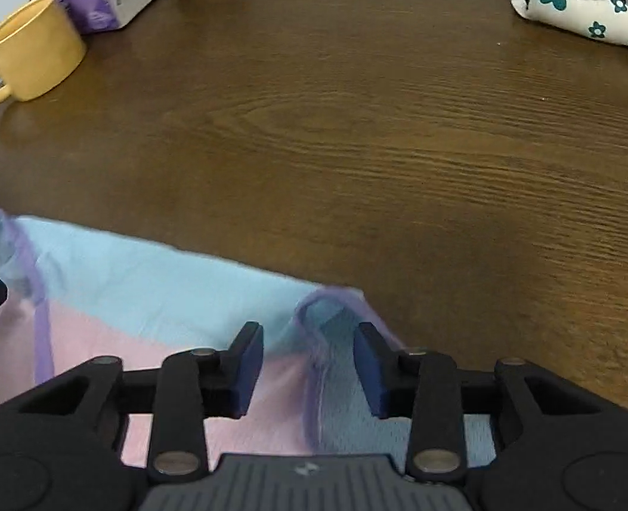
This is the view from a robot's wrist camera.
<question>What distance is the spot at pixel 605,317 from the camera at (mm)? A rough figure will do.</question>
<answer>170 mm</answer>
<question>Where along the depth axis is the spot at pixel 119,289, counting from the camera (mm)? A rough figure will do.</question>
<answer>221 mm</answer>
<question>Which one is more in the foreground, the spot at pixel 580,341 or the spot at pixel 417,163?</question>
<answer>the spot at pixel 580,341</answer>
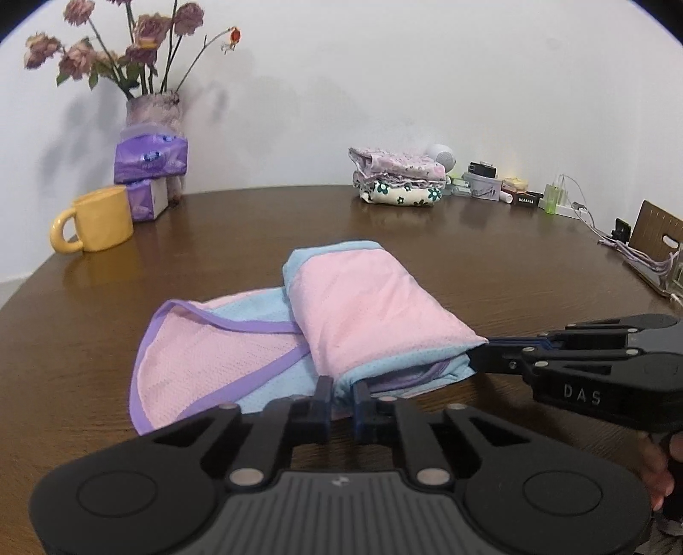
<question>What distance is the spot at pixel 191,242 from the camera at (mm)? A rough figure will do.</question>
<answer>385 mm</answer>
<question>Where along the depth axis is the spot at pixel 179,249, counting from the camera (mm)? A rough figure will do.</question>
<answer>362 mm</answer>
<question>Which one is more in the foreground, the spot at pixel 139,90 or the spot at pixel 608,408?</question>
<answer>the spot at pixel 608,408</answer>
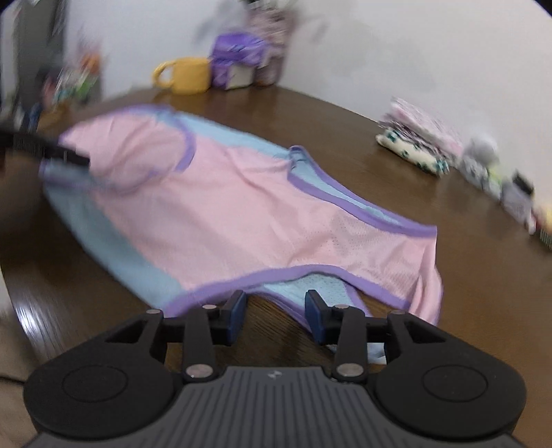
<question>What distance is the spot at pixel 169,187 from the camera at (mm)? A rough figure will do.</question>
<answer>249 mm</answer>
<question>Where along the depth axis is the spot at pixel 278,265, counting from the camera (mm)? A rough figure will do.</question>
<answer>200 mm</answer>
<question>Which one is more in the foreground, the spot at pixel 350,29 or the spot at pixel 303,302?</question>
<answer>the spot at pixel 303,302</answer>
